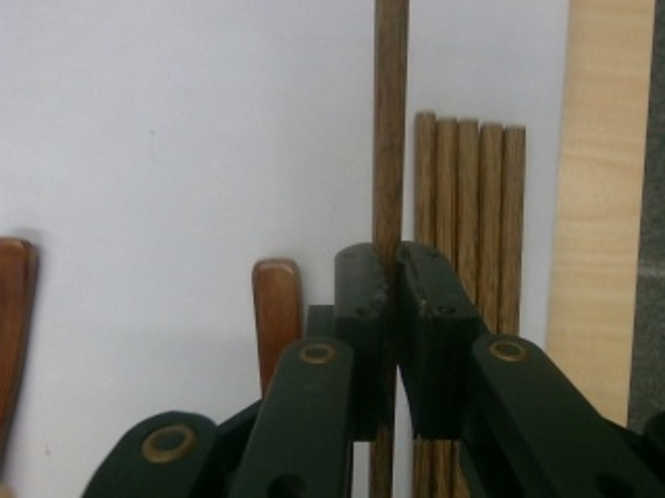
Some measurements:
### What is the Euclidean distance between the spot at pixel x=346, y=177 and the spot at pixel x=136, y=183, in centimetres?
7.5 centimetres

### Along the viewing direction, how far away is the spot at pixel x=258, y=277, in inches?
5.8 inches

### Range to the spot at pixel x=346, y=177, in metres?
0.157 metres

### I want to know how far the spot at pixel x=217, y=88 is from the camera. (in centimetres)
16.3 centimetres

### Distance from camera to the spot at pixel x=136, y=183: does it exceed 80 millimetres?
yes

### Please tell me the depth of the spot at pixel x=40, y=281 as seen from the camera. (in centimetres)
16.2 centimetres

